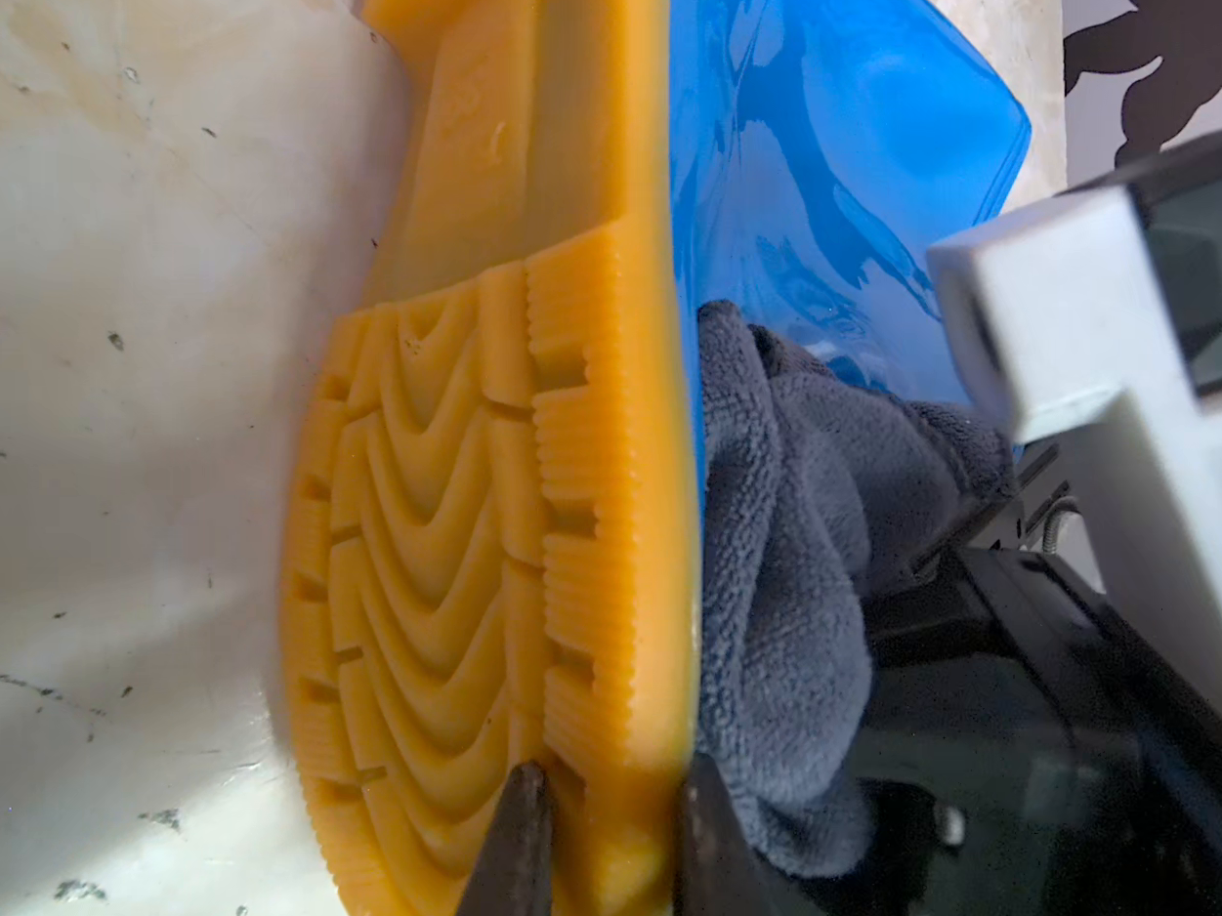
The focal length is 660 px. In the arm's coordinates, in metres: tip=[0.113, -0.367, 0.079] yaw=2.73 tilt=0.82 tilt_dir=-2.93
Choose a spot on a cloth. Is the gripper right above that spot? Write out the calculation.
Cloth: at (779, 530)
Where the gripper would land: (398, 672)
Error right in the image ≈ 0.031 m
Error up in the image ≈ 0.036 m
Image right, in the arm's axes = (cos(yaw), sin(yaw)) = (cos(2.73), sin(2.73)) = (-0.916, 0.400)
Image up, in the arm's axes = (-sin(yaw), cos(yaw)) = (-0.400, -0.916)
Move = error right × image right + error up × image up = 0.031 × (-0.916, 0.400) + 0.036 × (-0.400, -0.916) = (-0.043, -0.021) m
New position = tip + move = (0.113, -0.367) + (-0.043, -0.021) = (0.070, -0.388) m
Length of the move = √((-0.043)² + (-0.021)²) = 0.048 m
Lined up (within 0.02 m)? 0.048 ≥ 0.02, so no
